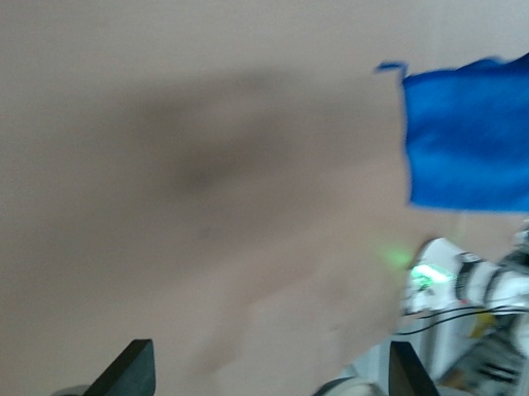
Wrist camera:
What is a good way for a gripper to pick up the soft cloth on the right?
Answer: Pinch a corner or edge, then lift gently.
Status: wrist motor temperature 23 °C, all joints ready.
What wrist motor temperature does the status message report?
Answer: The reported wrist motor temperature is 23 °C.
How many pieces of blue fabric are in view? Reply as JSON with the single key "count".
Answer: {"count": 1}
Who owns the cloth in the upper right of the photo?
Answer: The photo can't tell us who owns the cloth.
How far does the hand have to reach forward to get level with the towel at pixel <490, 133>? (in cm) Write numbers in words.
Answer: twenty-four centimetres
